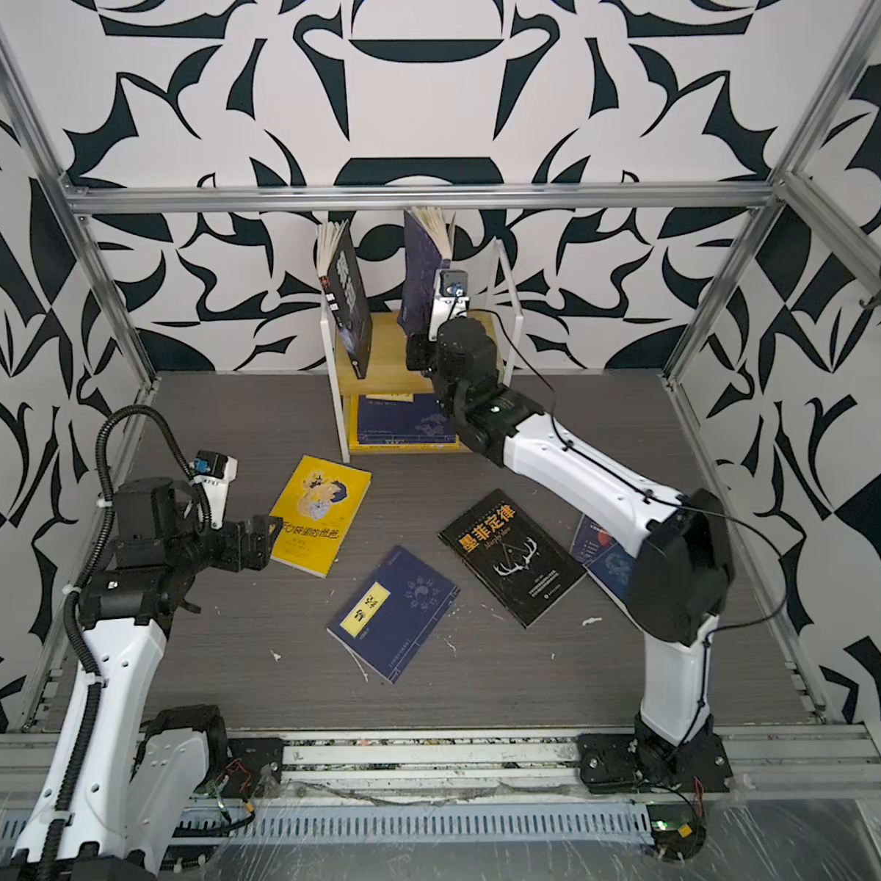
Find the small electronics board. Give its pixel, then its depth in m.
(678, 832), 0.713 m
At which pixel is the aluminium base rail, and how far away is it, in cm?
(818, 765), 77.4 cm
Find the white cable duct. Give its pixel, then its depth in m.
(575, 824), 0.716 m
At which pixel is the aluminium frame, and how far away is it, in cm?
(86, 200), 95.1 cm
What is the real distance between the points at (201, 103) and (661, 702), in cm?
102.7
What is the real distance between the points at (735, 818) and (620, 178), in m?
0.966
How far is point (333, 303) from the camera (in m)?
0.822
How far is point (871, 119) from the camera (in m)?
0.786
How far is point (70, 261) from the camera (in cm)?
101.4
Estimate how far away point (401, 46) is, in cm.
81.2
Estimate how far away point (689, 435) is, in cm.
119.2
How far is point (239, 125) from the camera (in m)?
0.884
